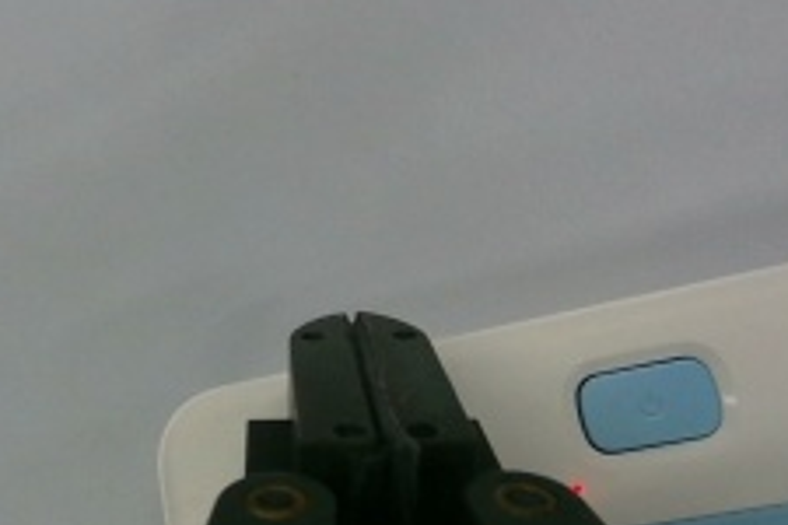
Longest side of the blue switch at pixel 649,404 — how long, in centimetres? 1.7 centimetres
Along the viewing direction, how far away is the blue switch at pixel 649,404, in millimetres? 105 millimetres
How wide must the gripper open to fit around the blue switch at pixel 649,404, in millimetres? 11 millimetres
